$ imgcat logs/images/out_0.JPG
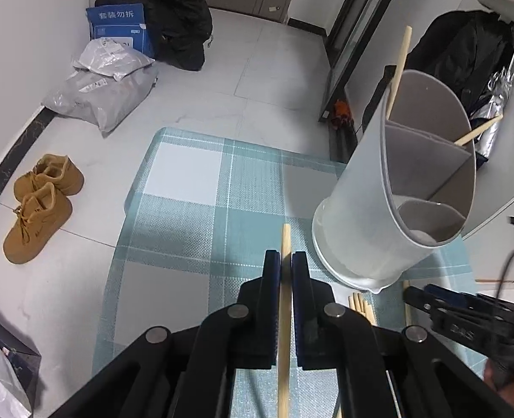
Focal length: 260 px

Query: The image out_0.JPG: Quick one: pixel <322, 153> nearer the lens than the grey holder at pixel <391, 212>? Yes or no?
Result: No.
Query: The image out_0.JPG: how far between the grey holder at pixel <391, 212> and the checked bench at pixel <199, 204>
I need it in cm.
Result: 17.3
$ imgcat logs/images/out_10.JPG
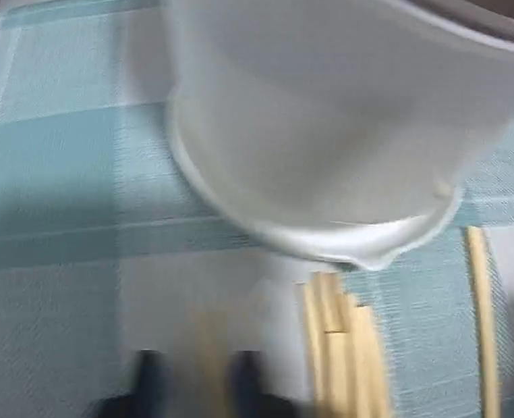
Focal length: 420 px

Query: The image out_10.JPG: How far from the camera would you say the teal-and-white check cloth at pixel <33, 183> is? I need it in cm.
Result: 14.3
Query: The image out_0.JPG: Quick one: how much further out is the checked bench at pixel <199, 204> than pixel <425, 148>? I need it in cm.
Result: 8.6
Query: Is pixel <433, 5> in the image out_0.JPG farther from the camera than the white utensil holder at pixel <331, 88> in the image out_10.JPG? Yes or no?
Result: Yes.
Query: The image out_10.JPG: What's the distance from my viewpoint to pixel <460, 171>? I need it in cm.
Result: 10.1
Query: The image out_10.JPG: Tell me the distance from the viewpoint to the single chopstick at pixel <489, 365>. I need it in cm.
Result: 12.9
